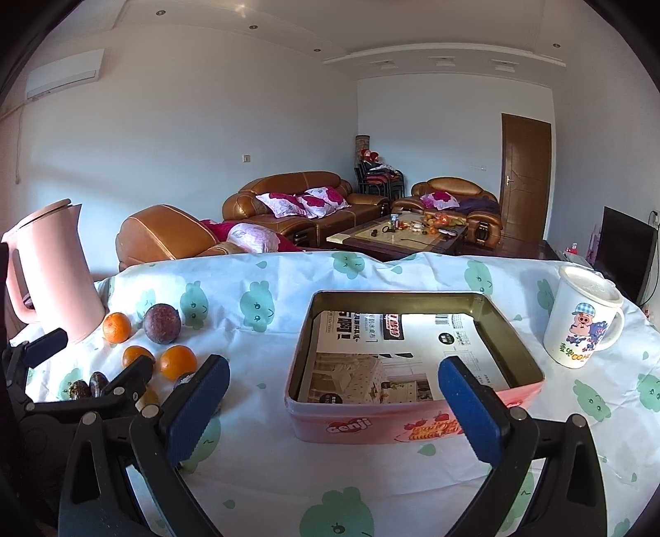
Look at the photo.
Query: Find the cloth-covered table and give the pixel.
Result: [371, 488]
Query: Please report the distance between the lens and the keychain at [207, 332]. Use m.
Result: No keychain in view, so I can't say.
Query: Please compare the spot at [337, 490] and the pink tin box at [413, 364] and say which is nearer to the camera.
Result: The spot at [337, 490].
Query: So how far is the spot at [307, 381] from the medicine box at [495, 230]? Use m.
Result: I can't find the medicine box in this picture.
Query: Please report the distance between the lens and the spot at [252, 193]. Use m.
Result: 2.448 m.
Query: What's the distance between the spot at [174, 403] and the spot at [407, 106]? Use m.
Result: 4.793 m.
